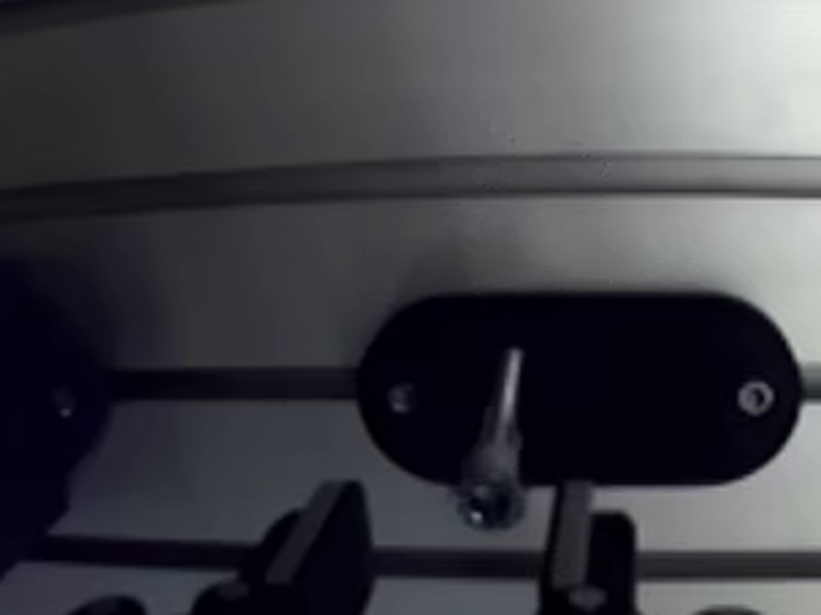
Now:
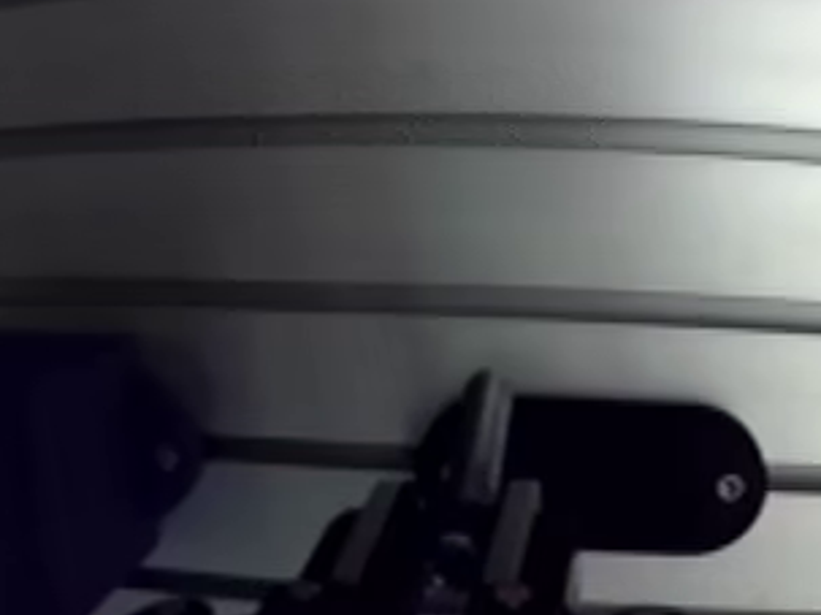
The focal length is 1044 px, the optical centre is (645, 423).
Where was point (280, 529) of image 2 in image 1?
[210, 478]
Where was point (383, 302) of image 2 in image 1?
[310, 190]
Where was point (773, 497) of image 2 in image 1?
[810, 407]
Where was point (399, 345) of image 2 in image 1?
[331, 241]
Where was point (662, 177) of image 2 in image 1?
[649, 9]
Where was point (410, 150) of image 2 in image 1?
out of view
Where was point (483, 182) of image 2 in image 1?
[424, 30]
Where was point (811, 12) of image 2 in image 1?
out of view
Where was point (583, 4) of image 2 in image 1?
out of view
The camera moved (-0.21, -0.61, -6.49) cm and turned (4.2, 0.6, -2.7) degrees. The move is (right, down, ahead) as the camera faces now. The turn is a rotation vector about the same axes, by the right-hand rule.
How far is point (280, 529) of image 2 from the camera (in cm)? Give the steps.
In image 1: (210, 478)
Lens distortion: too large to triangulate
Estimated depth: about 32.3 cm
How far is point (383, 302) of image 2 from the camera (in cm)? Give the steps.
In image 1: (310, 190)
Lens distortion: too large to triangulate
Estimated depth: about 30.6 cm
